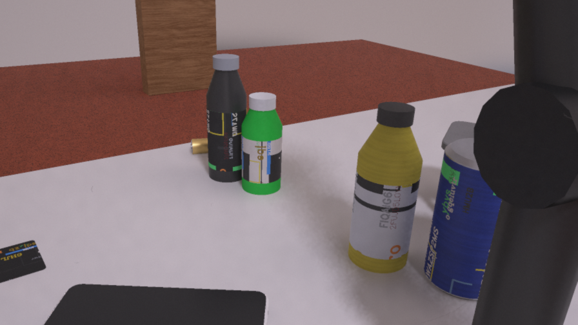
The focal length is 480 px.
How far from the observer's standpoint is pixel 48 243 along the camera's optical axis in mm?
448

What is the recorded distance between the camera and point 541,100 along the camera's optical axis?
0.190 metres

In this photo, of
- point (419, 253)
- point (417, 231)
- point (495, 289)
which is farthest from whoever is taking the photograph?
point (417, 231)

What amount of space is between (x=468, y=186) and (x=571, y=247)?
14.7cm

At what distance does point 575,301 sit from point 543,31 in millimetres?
297

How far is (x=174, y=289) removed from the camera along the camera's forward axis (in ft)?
1.249

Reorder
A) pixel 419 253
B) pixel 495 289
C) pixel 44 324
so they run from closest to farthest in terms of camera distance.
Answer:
pixel 495 289
pixel 44 324
pixel 419 253

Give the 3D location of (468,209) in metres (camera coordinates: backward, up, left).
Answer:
(-0.363, -0.036, -0.136)

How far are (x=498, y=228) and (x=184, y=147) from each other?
514mm

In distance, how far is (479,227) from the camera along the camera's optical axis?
1.192ft

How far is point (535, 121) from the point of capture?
194mm

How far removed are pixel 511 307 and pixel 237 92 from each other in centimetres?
38.6

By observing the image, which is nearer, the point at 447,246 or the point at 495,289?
the point at 495,289

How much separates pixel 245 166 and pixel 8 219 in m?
0.250

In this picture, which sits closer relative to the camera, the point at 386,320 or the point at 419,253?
the point at 386,320

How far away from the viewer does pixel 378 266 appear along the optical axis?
0.422 m

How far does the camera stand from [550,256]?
8.44 inches

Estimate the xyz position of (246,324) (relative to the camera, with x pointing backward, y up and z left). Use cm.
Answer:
(-34.8, -11.8, 3.1)

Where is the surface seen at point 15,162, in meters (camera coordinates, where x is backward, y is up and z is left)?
(-2.376, 0.002, 1.363)

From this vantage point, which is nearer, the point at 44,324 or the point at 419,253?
the point at 44,324

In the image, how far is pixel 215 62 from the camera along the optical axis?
53.6cm

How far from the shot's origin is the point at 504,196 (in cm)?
21.3

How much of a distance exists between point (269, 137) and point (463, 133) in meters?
0.210
